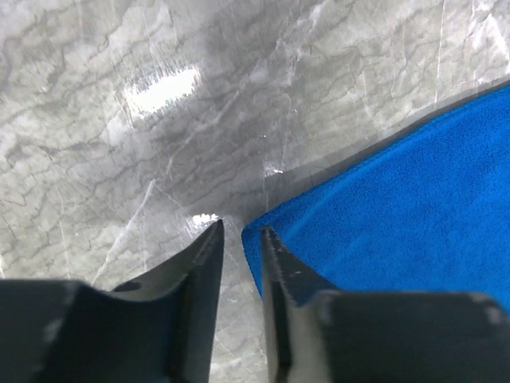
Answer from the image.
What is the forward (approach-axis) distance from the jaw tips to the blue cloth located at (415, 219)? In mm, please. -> 22 millimeters.
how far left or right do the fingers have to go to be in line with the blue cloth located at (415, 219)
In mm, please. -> Right 99 millimeters.
